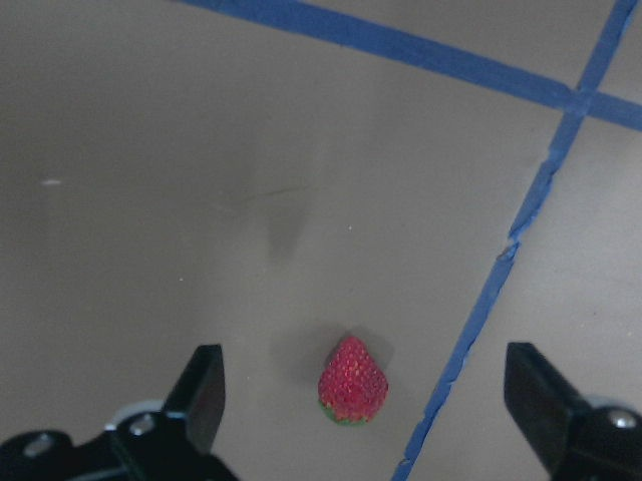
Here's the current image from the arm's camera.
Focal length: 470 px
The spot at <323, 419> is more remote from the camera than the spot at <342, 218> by 5.0 cm.
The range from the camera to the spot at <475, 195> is 19.8 cm.
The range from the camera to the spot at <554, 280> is 22.8 cm.
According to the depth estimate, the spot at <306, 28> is 15.8 cm from the camera.
